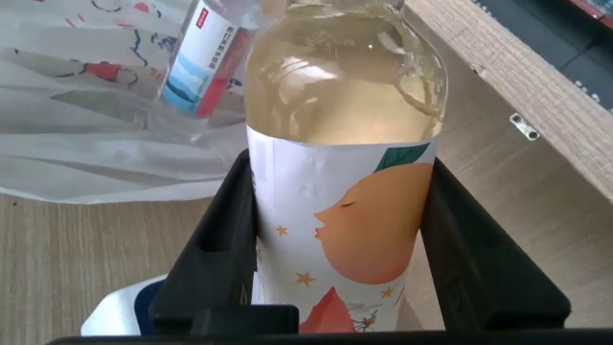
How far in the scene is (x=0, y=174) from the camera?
18.2 centimetres

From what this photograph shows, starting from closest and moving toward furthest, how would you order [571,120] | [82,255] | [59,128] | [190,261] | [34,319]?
[190,261] → [571,120] → [34,319] → [82,255] → [59,128]

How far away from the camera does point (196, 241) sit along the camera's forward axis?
8.0 cm

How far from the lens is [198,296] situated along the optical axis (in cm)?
6.7

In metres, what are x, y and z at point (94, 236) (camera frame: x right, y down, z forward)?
(-0.158, 0.049, 0.232)

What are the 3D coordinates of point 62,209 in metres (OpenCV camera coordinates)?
(-0.181, 0.029, 0.230)

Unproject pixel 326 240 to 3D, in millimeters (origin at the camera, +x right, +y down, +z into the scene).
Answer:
(6, 21, 93)

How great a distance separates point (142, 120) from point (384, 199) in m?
0.305

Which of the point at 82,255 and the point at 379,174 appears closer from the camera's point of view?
the point at 379,174

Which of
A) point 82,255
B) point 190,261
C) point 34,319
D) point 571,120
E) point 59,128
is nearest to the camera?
point 190,261

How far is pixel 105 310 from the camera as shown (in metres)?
0.176

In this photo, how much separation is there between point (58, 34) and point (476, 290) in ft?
1.097

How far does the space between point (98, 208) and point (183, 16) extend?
0.610 ft

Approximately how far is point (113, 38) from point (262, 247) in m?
0.282

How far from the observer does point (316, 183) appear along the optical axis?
84mm

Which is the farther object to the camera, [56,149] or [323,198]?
[56,149]

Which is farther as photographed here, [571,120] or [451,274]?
[571,120]

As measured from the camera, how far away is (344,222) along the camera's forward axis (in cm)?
8.9

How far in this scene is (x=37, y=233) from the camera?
0.211m

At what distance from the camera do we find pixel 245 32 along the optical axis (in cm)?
26.1

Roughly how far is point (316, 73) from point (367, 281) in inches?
2.64

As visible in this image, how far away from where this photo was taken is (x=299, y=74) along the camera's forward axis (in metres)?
0.079

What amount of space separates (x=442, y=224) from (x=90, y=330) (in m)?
0.206
